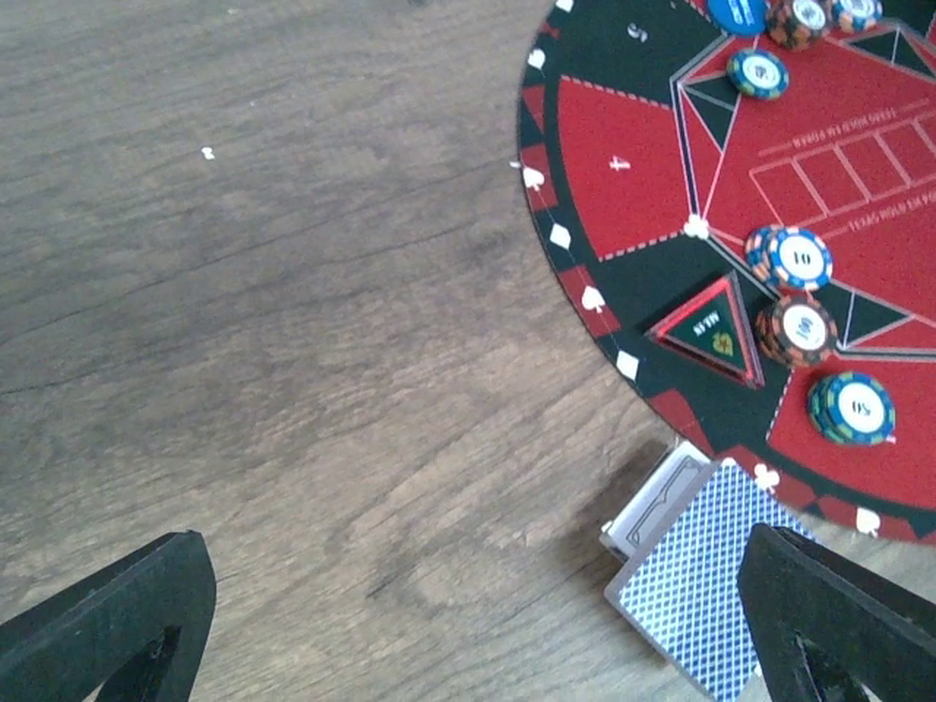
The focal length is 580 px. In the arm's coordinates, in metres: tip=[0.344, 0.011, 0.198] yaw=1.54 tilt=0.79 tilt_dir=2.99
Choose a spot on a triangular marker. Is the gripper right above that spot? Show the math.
Triangular marker: pixel (710, 329)
Spot straight below the gripper: (430, 565)
Error right in the image ≈ 0.154 m
Error up in the image ≈ 0.123 m
Image right, in the arm's axes = (cos(yaw), sin(yaw)) = (cos(1.54), sin(1.54)) = (0.031, 1.000)
Image up, in the arm's axes = (-sin(yaw), cos(yaw)) = (-1.000, 0.031)
Move = error right · image right + error up · image up = 0.154 · (0.031, 1.000) + 0.123 · (-1.000, 0.031) = (-0.118, 0.158) m
Goal = tip + move = (0.344, 0.011) + (-0.118, 0.158) = (0.226, 0.169) m
Length of the move = √((-0.118)² + 0.158²) = 0.197 m
Lined up (within 0.02 m)? 0.197 ≥ 0.02, so no
